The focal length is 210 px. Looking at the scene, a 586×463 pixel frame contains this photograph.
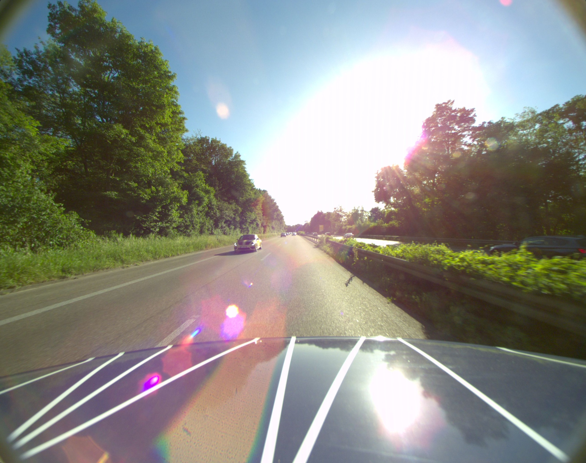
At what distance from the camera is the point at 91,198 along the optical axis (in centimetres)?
1709

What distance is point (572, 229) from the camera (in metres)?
15.9

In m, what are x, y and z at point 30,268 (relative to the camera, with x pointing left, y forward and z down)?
(9.18, 7.16, 1.21)

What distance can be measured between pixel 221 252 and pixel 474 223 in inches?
982

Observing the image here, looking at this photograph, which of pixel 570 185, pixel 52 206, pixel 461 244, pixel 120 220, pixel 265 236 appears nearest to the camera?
pixel 52 206

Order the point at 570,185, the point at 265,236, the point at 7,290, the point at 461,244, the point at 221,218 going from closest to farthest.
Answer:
the point at 7,290 → the point at 570,185 → the point at 461,244 → the point at 221,218 → the point at 265,236

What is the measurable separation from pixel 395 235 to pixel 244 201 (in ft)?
101

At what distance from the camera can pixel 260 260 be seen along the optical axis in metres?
12.6

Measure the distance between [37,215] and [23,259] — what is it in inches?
141

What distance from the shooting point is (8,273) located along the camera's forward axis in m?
6.49

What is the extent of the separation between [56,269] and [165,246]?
655 centimetres

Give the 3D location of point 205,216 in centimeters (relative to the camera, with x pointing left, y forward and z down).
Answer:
(1284, 2978, -254)

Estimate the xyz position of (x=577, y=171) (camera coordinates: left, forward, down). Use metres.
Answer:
(-18.96, 13.74, -4.18)

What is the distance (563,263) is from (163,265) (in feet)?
61.5

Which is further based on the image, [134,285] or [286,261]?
[286,261]

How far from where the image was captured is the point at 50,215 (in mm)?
10485

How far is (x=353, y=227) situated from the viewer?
65.0 m

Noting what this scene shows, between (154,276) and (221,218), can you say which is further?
(221,218)

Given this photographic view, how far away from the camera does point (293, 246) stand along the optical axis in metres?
22.5

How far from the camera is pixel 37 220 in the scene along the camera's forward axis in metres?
9.70

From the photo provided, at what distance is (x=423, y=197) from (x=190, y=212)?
36353mm

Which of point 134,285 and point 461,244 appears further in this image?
point 461,244

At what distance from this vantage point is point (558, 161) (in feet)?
51.6
